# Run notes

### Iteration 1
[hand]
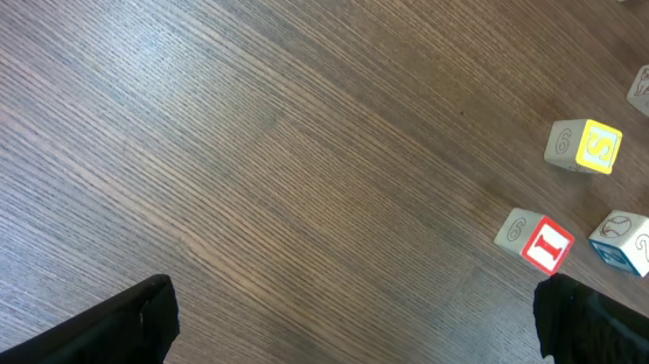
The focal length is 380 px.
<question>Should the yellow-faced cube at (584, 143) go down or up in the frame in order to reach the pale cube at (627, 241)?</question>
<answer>down</answer>

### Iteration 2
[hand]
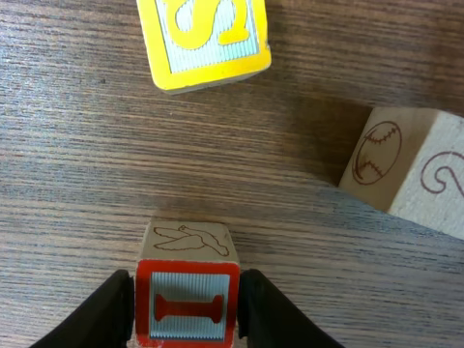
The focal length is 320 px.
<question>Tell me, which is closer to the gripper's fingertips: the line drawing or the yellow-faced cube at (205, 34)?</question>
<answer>the line drawing</answer>

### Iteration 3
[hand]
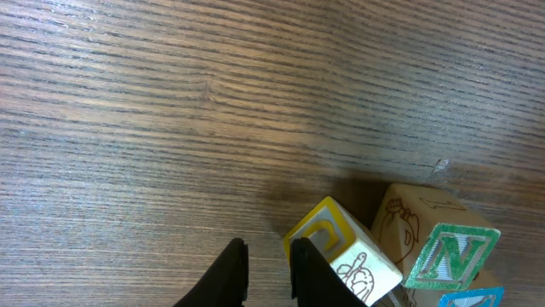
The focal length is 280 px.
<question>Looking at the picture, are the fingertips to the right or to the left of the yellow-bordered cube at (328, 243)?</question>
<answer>left</answer>
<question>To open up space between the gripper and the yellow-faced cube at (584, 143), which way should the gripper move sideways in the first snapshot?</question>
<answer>left</answer>
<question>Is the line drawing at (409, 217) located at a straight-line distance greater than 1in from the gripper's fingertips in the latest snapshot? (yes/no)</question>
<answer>yes</answer>
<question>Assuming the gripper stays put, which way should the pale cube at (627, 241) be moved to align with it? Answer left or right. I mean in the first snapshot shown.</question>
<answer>left</answer>
